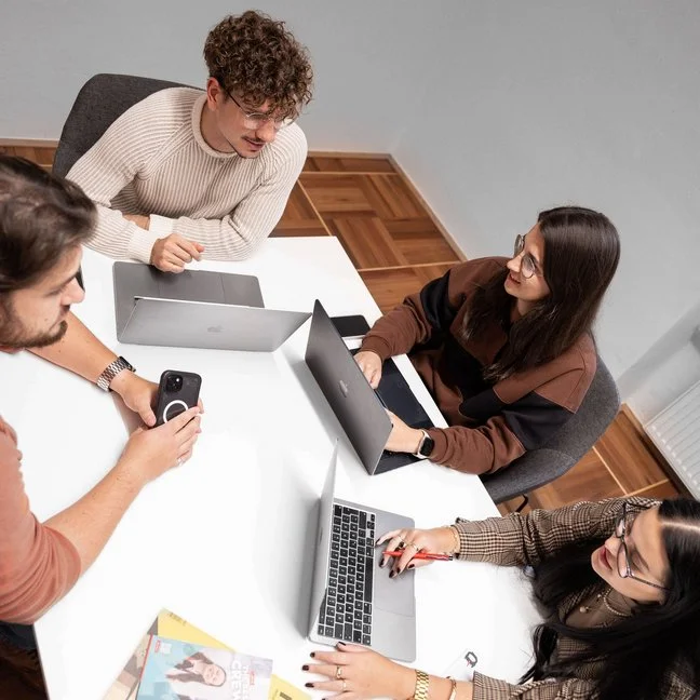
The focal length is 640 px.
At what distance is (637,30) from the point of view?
2.49 meters

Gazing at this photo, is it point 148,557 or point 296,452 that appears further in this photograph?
point 296,452

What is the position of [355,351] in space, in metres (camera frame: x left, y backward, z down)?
(-0.02, -1.63, 0.00)

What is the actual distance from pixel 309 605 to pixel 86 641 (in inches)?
14.3

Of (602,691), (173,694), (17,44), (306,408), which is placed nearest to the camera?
(173,694)

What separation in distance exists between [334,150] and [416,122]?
487 millimetres

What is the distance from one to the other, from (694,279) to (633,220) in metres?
0.34

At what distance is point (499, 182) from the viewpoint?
10.4 ft

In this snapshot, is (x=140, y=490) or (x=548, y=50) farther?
(x=548, y=50)

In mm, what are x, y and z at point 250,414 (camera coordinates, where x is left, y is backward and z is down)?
(212, -1364, 136)

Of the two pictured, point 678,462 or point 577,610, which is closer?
point 577,610

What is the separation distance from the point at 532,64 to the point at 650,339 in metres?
1.35

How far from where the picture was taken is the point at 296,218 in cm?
314

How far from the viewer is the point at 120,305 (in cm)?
143

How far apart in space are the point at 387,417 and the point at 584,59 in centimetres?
219

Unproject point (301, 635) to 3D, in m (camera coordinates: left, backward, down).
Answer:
(0.08, -1.09, 0.48)

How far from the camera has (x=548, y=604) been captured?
4.31 ft

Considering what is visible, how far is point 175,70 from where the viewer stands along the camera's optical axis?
9.20 ft

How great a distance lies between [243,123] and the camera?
1.48m

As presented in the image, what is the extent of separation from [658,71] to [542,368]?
1599mm

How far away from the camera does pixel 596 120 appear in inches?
105

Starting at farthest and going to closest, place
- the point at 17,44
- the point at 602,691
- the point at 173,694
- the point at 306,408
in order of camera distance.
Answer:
the point at 17,44 → the point at 306,408 → the point at 602,691 → the point at 173,694

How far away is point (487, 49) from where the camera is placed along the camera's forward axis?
3.12 meters
